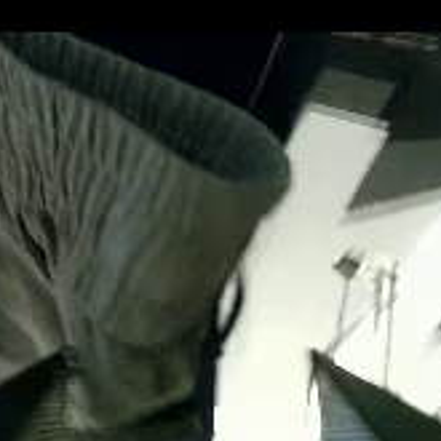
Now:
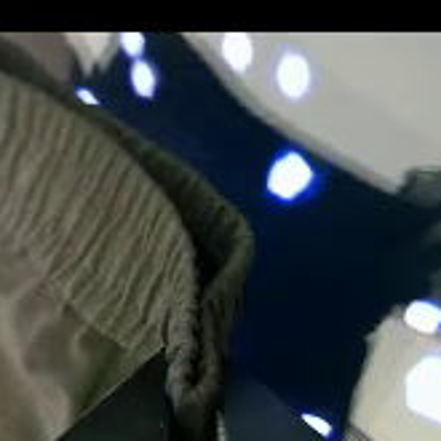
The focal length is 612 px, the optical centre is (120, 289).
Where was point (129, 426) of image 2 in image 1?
on the gripper
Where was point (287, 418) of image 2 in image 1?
on the gripper
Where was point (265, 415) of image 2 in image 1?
on the gripper
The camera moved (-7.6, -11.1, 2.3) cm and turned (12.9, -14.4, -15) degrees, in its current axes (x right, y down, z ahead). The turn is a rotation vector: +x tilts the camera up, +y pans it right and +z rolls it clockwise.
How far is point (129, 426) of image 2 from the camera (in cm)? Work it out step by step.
Match in image 1: it moves with the camera, so can't triangulate
Depth ≈ 11.7 cm
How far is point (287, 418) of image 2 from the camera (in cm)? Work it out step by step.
Match in image 1: it moves with the camera, so can't triangulate
Depth ≈ 12.1 cm
